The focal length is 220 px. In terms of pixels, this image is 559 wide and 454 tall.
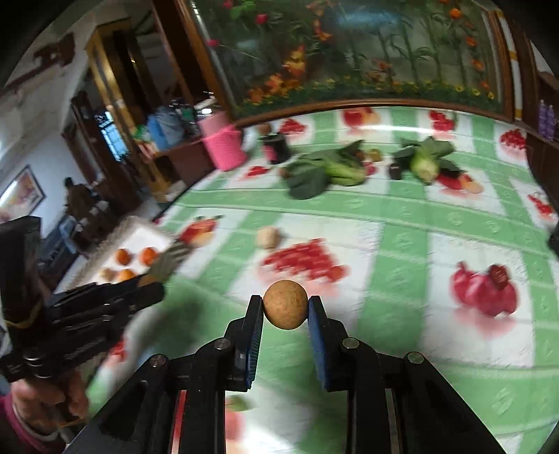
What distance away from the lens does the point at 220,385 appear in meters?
0.060

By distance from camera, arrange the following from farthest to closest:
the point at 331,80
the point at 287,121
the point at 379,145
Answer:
the point at 331,80
the point at 287,121
the point at 379,145

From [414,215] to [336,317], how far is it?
16.2 centimetres

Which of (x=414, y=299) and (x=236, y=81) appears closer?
(x=414, y=299)

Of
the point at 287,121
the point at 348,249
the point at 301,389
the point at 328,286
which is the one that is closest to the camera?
the point at 301,389

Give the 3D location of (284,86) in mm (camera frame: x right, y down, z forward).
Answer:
(18, -952, 1003)

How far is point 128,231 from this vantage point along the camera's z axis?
1.265ft

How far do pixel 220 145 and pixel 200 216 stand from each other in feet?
0.651

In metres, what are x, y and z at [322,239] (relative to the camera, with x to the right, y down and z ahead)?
(0.048, -0.010, 0.242)

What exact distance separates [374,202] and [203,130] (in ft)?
1.363

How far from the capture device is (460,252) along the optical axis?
0.170m

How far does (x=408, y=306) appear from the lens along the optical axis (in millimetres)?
157

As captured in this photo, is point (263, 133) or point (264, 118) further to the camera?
point (264, 118)

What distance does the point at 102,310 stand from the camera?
0.359 ft

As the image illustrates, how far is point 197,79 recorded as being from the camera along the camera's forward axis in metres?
1.158

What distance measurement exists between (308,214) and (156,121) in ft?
5.653

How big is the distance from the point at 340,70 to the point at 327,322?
4.264 ft

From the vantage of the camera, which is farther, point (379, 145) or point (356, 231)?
point (379, 145)

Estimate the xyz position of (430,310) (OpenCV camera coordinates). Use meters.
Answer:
(0.127, 0.053, 0.146)

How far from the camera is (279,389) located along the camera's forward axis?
0.142 m

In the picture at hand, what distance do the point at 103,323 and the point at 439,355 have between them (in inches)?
9.50

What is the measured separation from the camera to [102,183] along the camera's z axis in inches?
106.85

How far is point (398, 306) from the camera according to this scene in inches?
6.33
